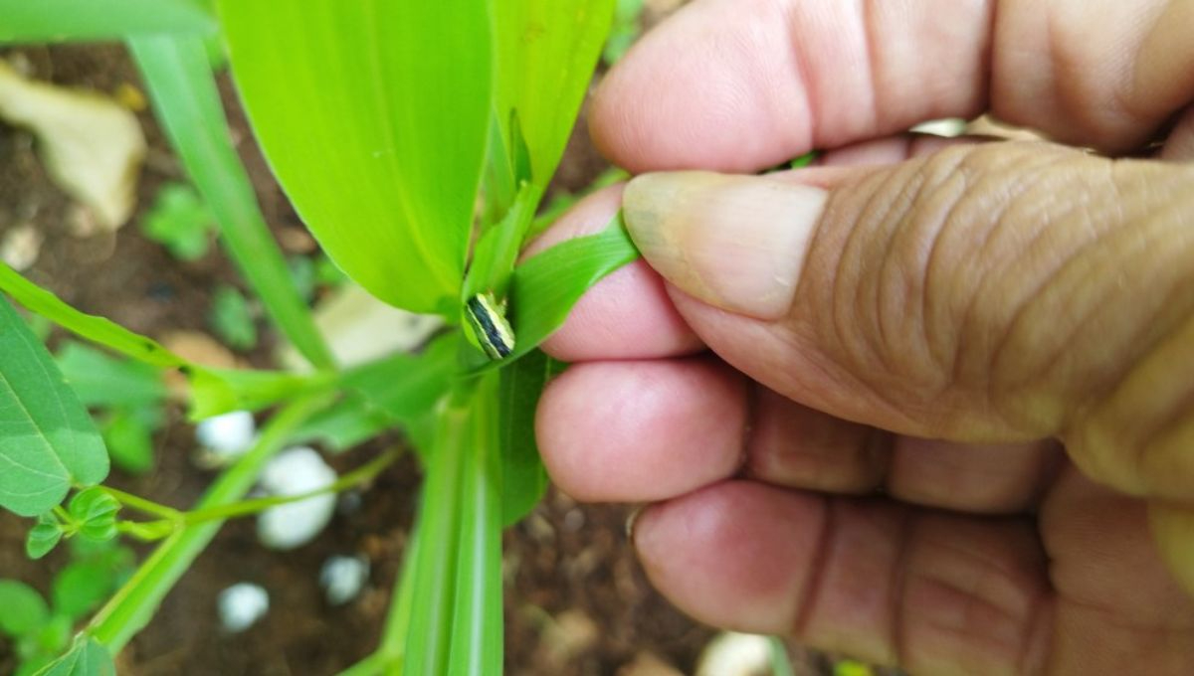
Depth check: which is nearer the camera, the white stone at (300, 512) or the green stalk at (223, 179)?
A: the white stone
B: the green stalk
B
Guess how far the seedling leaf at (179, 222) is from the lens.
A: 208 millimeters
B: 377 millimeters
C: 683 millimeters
A
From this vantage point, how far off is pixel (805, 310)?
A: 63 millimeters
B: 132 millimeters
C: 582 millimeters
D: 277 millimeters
B
